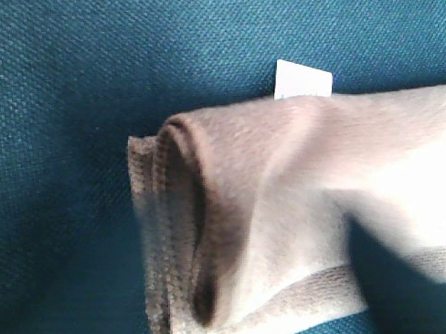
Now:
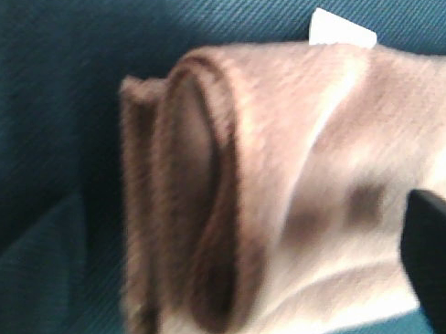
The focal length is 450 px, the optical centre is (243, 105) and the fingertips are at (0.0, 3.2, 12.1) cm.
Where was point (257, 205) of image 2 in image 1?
[223, 228]
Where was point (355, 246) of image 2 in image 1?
[324, 253]
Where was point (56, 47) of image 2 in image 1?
[76, 120]
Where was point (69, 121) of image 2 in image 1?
[89, 175]
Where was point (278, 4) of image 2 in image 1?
[244, 62]
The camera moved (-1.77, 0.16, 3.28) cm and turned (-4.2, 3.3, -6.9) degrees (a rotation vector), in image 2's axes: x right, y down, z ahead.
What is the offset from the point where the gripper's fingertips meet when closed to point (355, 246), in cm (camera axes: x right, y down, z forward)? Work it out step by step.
Same point in image 1: (324, 253)
Lens distortion: small
Corrected for the turn = (324, 253) rotated by (4.2, -3.3, 6.9) degrees = (280, 223)
Disparity in x = 280 - 355 = -75 px
Pixels from centre = 280 - 243 = 37 px
Depth = (focal length * move right - pixels from centre * move ahead) / disparity = (450 * (-1.77) - 37 * 3.28) / (-75) = (-796.5 - 121.36) / (-75) = -917.86 / (-75) = 12.2 cm
Right of the camera = (x - centre x) * depth / focal length = (355 - 243) * 12.2 / 450 = 3.0 cm
Down from the camera = (y - centre y) * depth / focal length = (246 - 105) * 12.2 / 450 = 3.8 cm
From the fingertips = (right, down, depth) - fingertips = (3.0, 3.8, 12.2) - (0.0, 3.2, 12.1) = (3.0, 0.6, 0.1) cm
Between the fingers? maybe
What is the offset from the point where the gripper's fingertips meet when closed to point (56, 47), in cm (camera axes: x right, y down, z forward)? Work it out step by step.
Same point in image 1: (76, 120)
Lens distortion: small
Corrected for the turn = (76, 120) rotated by (4.2, -3.3, 6.9) degrees = (47, 65)
Disparity in y = 65 - 47 = 18 px
Pixels from centre = 65 - 105 = -40 px
Depth = (focal length * move down - pixels from centre * move ahead) / disparity = (450 * 0.16 - (-40) * 3.28) / 18 = (72 - (-131.2)) / 18 = 203.2 / 18 = 11.3 cm
Right of the camera = (x - centre x) * depth / focal length = (56 - 243) * 11.3 / 450 = -4.7 cm
Down from the camera = (y - centre y) * depth / focal length = (47 - 105) * 11.3 / 450 = -1.5 cm
From the fingertips = (right, down, depth) - fingertips = (-4.7, -1.5, 11.3) - (0.0, 3.2, 12.1) = (-4.7, -4.7, -0.8) cm
Between the fingers? no
